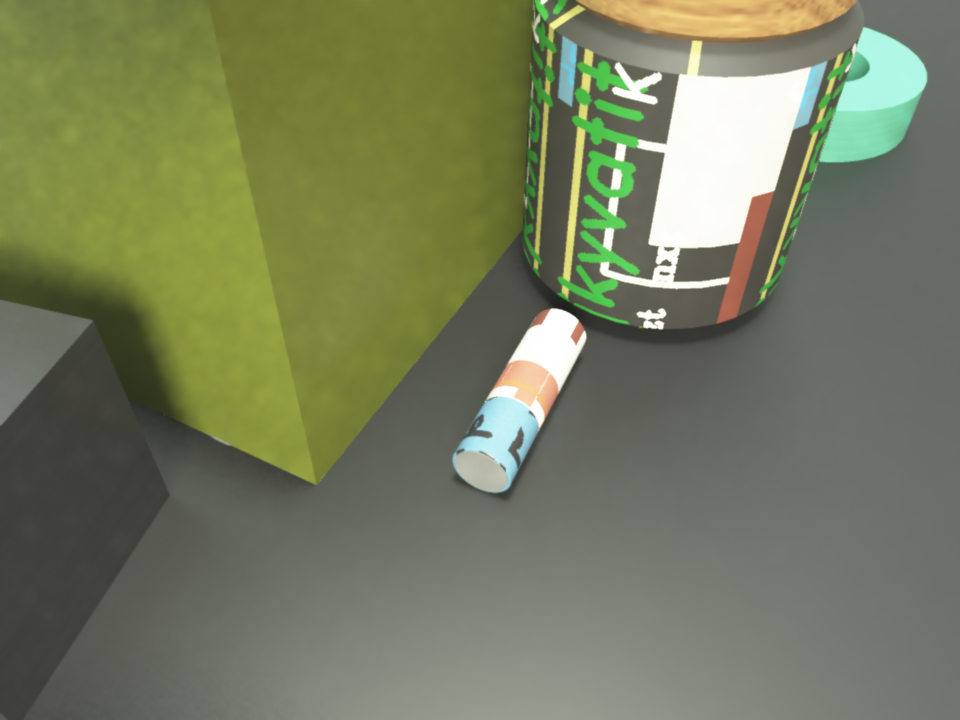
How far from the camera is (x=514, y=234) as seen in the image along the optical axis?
25.9cm

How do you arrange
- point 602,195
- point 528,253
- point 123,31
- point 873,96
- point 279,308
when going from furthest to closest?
1. point 873,96
2. point 528,253
3. point 602,195
4. point 279,308
5. point 123,31

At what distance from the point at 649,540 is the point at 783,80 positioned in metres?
0.101

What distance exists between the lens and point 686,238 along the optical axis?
20.3cm

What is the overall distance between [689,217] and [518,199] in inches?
2.60

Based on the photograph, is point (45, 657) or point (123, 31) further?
point (45, 657)

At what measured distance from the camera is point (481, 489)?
19.6 cm

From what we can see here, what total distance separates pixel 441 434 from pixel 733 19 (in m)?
0.110

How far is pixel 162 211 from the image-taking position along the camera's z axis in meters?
0.155

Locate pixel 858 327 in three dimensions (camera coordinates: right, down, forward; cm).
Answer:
(10.3, -0.9, 23.4)

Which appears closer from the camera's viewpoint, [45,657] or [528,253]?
[45,657]

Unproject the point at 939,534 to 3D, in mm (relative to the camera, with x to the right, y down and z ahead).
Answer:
(101, 38, 188)

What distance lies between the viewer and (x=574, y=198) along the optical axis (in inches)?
8.23

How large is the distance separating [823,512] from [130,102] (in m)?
0.163

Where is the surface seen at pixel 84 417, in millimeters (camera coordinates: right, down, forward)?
(-73, 11, 159)

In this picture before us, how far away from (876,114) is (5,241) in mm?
256

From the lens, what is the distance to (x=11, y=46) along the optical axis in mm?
144

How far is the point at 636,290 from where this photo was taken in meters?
0.217

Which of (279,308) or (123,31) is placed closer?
(123,31)

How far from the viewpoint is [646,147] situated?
0.188 metres

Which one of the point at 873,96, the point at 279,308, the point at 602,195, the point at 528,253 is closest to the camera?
the point at 279,308

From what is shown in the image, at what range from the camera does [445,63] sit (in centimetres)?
18.3
